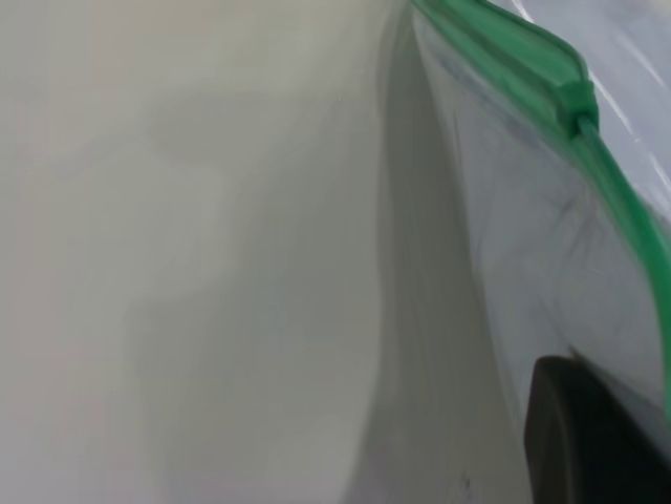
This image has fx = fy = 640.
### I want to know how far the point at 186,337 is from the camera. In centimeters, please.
23.8

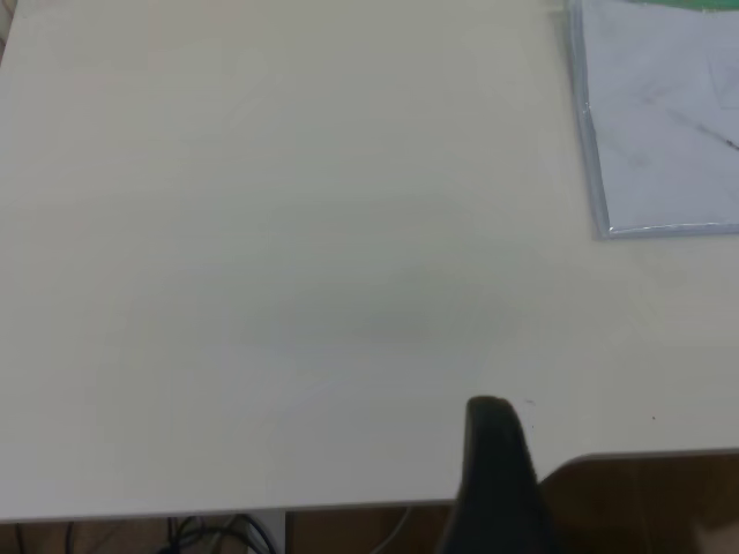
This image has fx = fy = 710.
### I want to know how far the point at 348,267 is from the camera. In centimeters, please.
51.2

